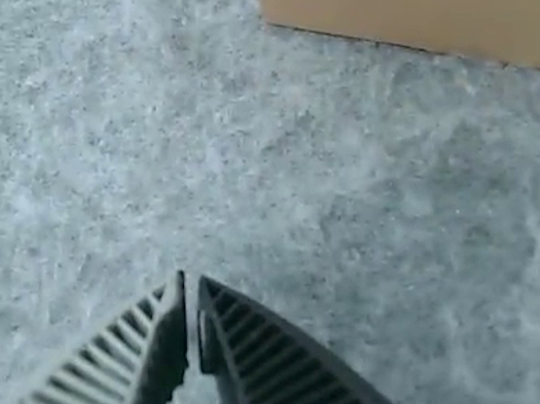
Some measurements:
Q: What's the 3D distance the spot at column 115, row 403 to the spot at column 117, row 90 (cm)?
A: ~13.5 cm
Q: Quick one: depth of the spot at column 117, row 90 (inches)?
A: ~7.9 in
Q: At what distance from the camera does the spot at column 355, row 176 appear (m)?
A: ~0.185 m
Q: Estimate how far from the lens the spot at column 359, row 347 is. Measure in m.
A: ~0.168 m
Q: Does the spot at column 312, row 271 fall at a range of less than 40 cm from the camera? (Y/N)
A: Y
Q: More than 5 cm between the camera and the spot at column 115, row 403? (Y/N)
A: Y
